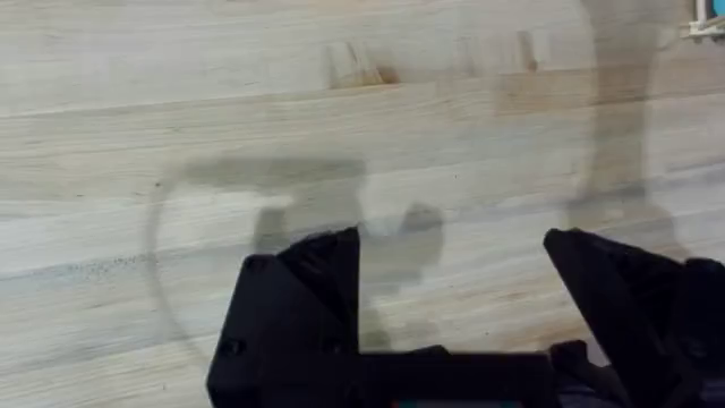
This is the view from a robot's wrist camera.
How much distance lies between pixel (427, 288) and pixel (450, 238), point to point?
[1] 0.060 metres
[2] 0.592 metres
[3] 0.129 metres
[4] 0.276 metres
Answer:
1
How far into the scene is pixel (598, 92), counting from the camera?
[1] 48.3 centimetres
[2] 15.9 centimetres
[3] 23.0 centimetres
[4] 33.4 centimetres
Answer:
1
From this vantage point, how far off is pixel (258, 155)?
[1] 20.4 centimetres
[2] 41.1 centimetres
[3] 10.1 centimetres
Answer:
2
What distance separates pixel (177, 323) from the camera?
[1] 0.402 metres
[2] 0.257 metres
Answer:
1
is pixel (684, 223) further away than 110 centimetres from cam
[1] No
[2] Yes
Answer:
1
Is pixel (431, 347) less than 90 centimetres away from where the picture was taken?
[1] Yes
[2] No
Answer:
1
